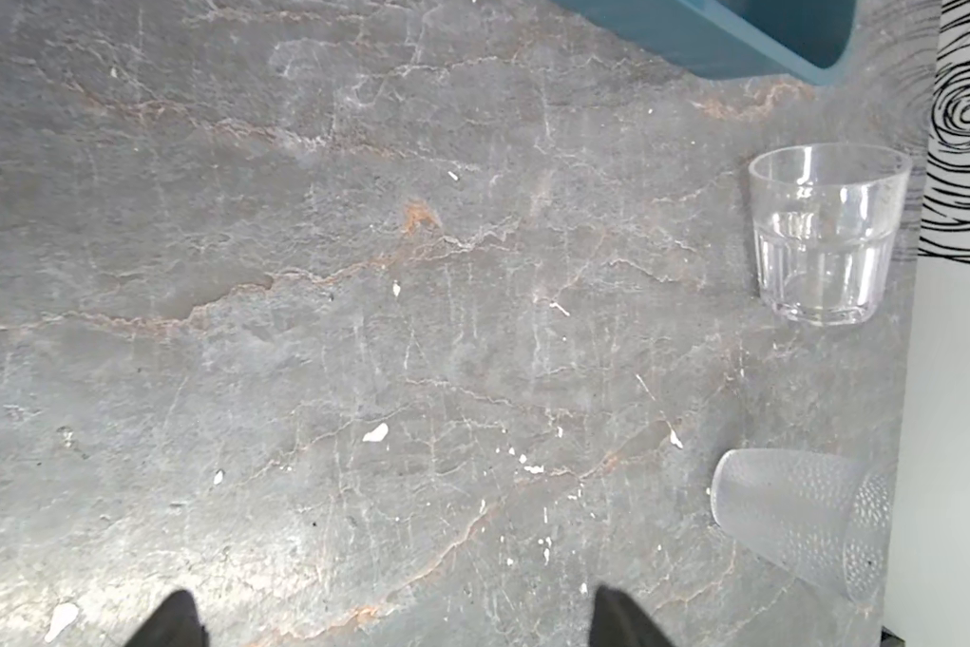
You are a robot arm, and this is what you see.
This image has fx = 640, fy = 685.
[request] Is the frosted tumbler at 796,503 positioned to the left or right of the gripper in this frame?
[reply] right
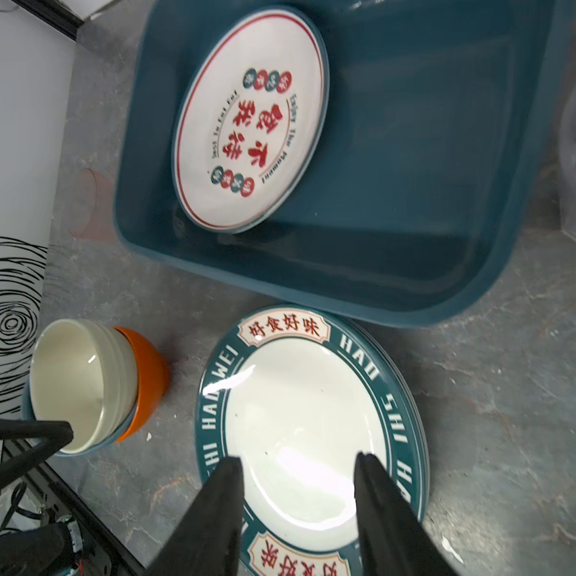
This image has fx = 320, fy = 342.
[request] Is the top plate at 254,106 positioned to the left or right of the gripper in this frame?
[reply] left
